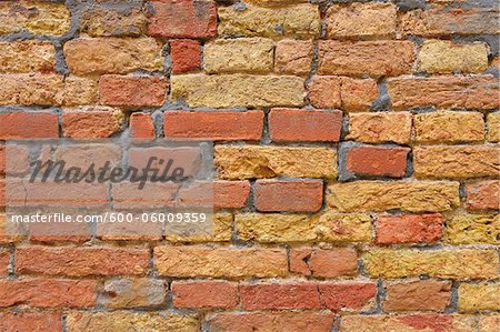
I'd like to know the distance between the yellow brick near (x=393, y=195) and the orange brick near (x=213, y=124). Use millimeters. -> Estimated: 366 millimeters.
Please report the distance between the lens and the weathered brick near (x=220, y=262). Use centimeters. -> The depth is 135 centimeters.
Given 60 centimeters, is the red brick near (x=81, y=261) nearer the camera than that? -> no
